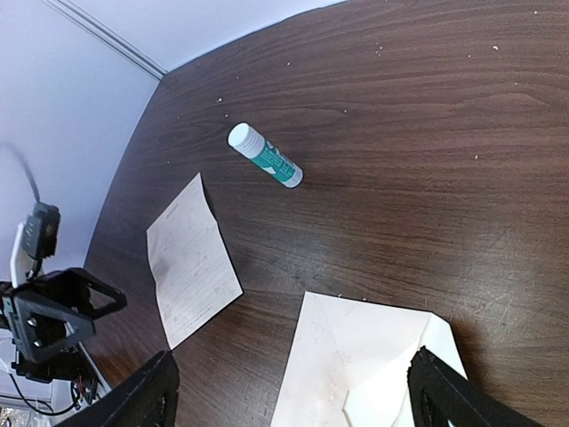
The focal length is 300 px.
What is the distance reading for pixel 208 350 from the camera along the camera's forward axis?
29.9 cm

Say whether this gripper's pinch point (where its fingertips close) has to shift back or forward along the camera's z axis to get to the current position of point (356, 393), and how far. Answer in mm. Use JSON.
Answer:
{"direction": "forward", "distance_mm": 107}

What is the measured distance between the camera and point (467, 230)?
20.0 centimetres

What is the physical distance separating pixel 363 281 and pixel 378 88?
0.201 meters

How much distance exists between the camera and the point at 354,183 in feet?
0.896

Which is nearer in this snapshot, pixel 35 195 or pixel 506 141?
pixel 506 141

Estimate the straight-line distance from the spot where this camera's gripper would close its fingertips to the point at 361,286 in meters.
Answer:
0.153

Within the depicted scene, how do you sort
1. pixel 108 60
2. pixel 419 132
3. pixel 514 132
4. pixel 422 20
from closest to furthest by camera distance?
1. pixel 514 132
2. pixel 419 132
3. pixel 422 20
4. pixel 108 60

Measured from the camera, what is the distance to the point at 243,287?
0.303m

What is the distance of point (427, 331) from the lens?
19.0cm

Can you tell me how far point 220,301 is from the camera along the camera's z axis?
0.313m

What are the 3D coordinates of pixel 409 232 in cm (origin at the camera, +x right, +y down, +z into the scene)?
(9.6, 1.7, 22.7)

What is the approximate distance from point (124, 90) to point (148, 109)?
0.393 ft

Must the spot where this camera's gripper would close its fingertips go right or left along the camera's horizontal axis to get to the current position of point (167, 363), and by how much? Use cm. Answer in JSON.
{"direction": "left", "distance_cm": 4.2}

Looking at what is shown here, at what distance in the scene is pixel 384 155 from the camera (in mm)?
265

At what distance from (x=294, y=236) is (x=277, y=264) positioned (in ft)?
0.105

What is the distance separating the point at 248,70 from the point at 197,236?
0.934 ft

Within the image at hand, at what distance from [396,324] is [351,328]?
0.122ft

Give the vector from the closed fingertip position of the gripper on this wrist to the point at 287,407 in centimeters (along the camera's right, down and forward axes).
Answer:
(-0.3, 11.7, 13.3)

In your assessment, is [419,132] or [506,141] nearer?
[506,141]

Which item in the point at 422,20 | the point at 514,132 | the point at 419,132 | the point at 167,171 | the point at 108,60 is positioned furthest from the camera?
the point at 108,60

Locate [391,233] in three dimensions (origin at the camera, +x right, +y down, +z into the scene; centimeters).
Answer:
(8.4, 1.8, 23.6)

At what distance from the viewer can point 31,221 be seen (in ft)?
0.728

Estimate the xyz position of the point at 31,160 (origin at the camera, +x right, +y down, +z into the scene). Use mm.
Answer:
(-610, -121, 527)

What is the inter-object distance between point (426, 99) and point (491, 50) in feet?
0.321

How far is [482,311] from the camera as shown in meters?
0.174

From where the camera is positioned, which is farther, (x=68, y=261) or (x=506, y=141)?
(x=68, y=261)
